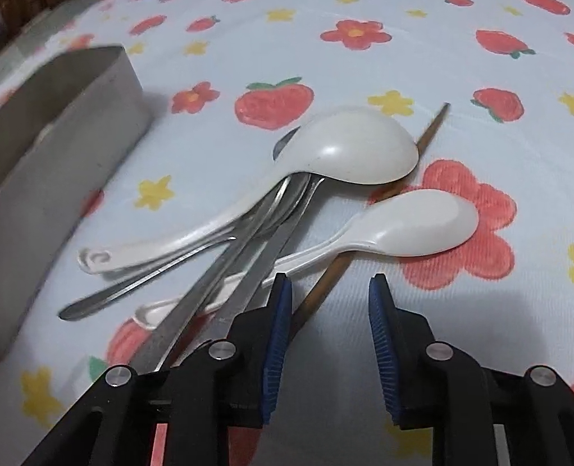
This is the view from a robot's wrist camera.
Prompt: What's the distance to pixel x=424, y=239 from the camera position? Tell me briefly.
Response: It's 0.127 m away.

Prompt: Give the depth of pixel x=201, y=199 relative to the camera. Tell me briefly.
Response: I'd say 0.171 m.

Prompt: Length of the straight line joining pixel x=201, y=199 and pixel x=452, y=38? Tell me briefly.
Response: Around 0.228 m.

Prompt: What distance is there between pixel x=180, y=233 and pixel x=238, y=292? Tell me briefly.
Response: Roughly 0.048 m.

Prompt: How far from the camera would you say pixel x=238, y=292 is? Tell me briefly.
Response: Approximately 0.133 m.

